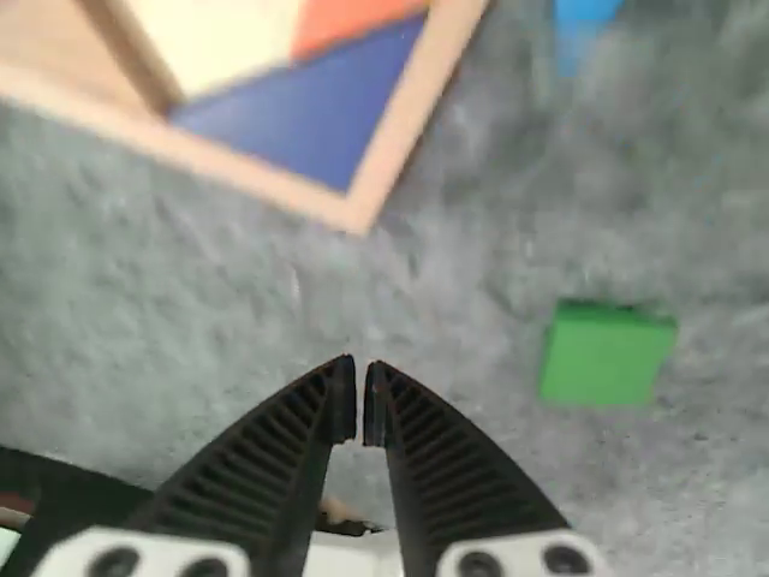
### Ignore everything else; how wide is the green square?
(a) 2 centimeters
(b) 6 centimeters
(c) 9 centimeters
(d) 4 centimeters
d

